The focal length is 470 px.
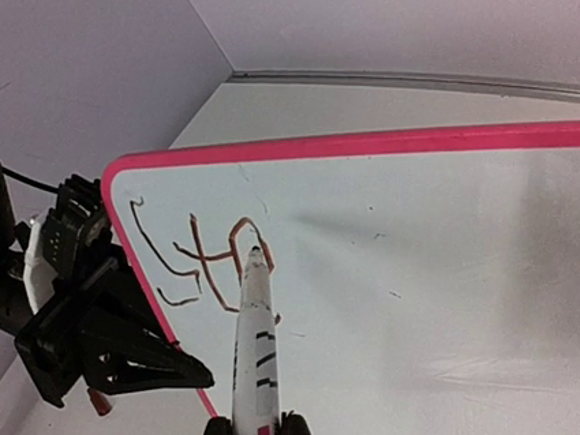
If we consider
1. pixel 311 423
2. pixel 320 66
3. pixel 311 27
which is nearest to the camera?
pixel 311 423

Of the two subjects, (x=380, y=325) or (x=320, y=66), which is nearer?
(x=380, y=325)

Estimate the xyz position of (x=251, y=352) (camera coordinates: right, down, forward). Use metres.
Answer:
(-0.009, 0.032, 0.108)

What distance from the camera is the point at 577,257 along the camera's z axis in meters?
0.123

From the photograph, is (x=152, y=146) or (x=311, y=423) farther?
(x=152, y=146)

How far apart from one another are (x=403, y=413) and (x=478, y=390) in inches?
1.67

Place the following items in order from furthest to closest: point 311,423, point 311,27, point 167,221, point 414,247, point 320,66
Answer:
point 320,66 → point 311,27 → point 311,423 → point 167,221 → point 414,247

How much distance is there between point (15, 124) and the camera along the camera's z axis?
1.796ft

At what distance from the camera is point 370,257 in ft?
0.519

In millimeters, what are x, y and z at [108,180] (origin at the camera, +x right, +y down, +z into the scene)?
(-83, -16, 203)

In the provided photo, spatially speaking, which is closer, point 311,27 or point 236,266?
point 236,266

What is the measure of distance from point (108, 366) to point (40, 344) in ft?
0.150

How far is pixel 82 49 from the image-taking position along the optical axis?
0.599m

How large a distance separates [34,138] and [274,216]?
54.1 centimetres

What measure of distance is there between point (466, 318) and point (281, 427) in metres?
0.092

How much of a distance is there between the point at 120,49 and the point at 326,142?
2.021 feet

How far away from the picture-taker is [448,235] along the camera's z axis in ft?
0.458

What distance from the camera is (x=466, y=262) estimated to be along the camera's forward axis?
0.142 meters

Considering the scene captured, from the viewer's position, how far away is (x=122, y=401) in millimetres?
457

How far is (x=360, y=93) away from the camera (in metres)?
0.621

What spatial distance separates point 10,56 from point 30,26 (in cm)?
5.1

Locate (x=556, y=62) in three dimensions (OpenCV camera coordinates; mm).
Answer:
(317, -178, 475)

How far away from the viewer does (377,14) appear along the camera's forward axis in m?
0.567
